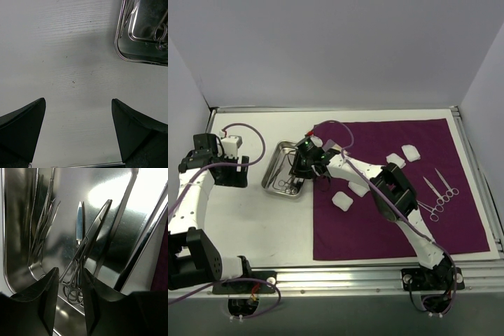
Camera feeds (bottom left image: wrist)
Depth reading at the steel tray seen at (16, 220)?
Options: 105 mm | 194 mm | 356 mm | 57 mm
=> 194 mm
Tell me if the tool tip is pointed at the steel tray seen at (16, 220) with no more than 40 mm of miss.
Options: No | Yes
=> No
